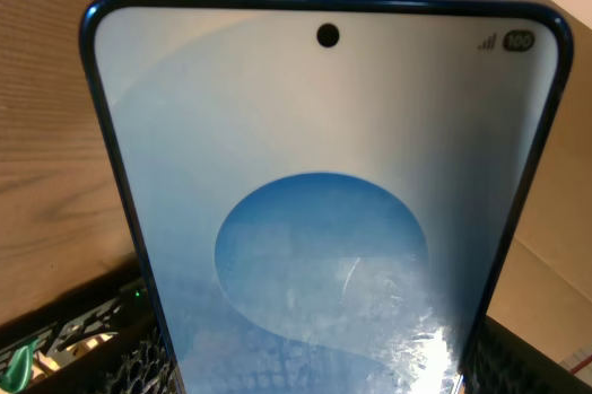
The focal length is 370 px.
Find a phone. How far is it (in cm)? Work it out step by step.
Location: (325, 128)
Edge pixels: (123, 203), (522, 203)
Size in the image = 522 - 123 = 399 px
Physical size ≈ 7.6 cm
Distance from the camera = focal length × physical size / size in the image = 370 × 7.6 / 399 = 7.0 cm
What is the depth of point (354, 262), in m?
0.077
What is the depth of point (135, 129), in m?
0.064
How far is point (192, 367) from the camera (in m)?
0.089
